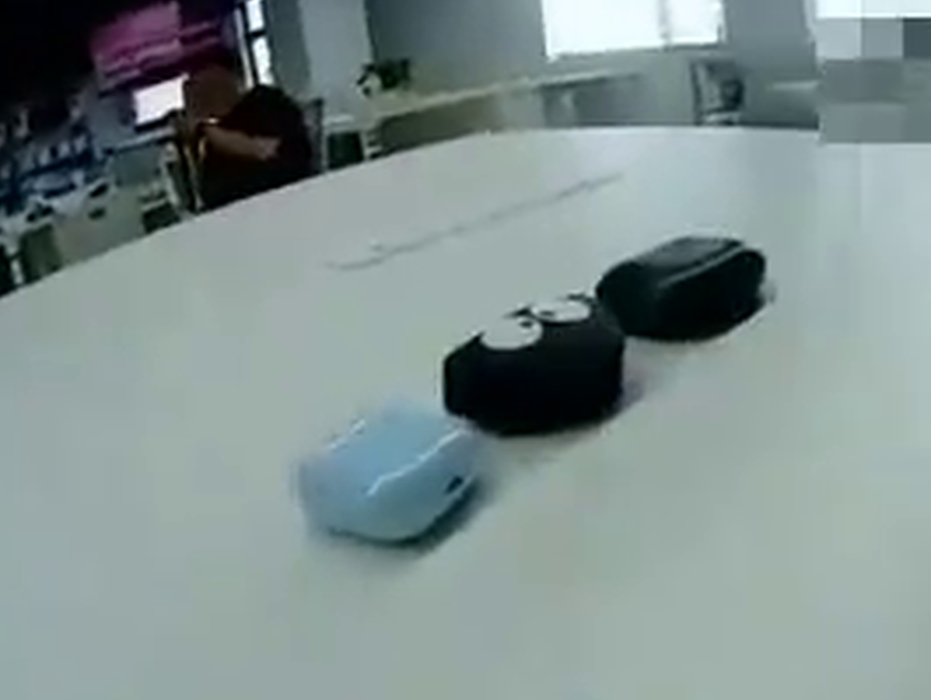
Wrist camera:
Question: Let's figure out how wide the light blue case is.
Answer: 0.052 meters

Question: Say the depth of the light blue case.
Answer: 0.203 meters

